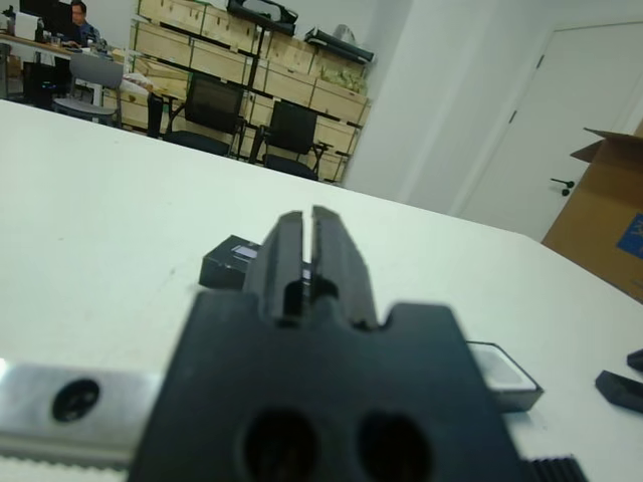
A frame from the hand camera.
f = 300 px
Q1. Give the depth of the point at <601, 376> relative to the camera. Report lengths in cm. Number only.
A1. 27.3

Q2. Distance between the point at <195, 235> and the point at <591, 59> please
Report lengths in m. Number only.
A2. 2.799

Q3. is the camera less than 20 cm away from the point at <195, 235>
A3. no

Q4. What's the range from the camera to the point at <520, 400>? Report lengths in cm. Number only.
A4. 20.7

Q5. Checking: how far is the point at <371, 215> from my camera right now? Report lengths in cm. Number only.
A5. 56.9

